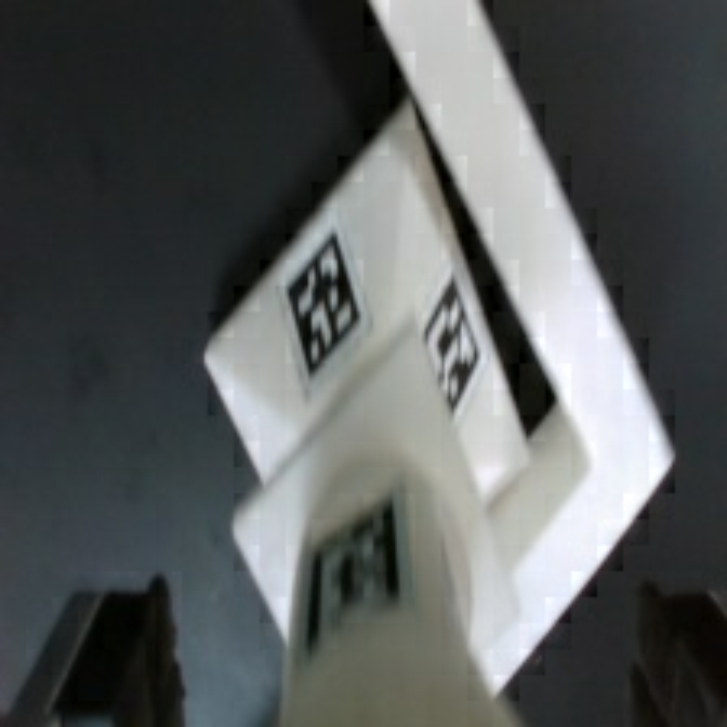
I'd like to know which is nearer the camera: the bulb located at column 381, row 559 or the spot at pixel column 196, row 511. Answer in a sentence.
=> In this photo, of the bulb located at column 381, row 559 and the spot at pixel column 196, row 511, the one closer to the camera is the bulb located at column 381, row 559.
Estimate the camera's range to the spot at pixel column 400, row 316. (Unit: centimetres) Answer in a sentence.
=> In camera coordinates, the spot at pixel column 400, row 316 has a depth of 15.8 cm.
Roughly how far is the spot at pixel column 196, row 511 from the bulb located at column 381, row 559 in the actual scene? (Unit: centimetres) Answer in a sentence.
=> Between the spot at pixel column 196, row 511 and the bulb located at column 381, row 559, the distance is 11.9 cm.
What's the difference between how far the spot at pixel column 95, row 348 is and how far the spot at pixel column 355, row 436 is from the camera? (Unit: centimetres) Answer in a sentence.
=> The camera's distance to the spot at pixel column 95, row 348 is greater than its distance to the spot at pixel column 355, row 436 by 6.0 cm.
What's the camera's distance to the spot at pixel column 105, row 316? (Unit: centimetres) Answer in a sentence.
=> From the lens, the spot at pixel column 105, row 316 is about 18.2 cm away.
